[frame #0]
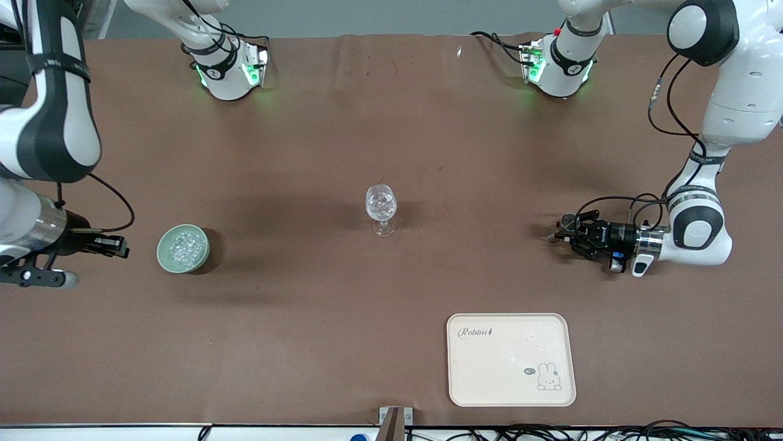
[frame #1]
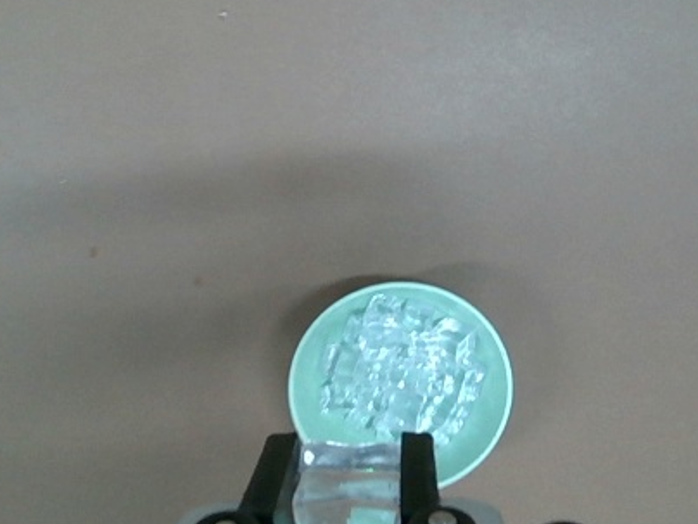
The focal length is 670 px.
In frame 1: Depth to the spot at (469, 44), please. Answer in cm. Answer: ~41.0 centimeters
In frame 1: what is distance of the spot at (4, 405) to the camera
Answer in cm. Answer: ~47.7 centimeters
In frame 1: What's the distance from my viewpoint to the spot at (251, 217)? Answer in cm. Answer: ~44.1 centimeters
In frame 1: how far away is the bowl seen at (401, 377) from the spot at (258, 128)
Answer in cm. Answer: ~18.4 centimeters
